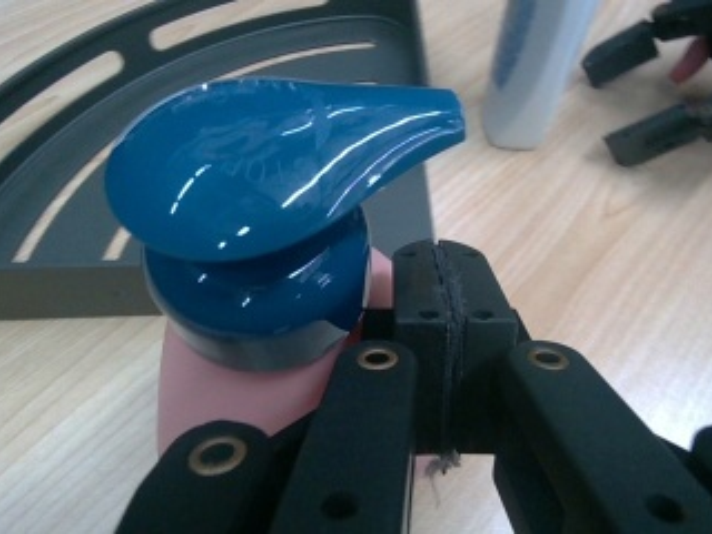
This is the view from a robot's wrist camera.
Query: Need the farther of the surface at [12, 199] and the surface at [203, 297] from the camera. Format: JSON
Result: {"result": "surface at [12, 199]"}
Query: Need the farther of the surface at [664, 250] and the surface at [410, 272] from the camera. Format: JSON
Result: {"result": "surface at [664, 250]"}
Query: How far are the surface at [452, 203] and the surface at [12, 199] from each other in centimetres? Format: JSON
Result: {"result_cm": 22}
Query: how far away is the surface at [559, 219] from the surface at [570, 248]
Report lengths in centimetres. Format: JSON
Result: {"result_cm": 2}
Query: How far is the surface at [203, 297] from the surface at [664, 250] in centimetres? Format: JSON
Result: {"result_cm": 23}
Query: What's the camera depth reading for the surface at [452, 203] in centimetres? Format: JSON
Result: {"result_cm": 25}
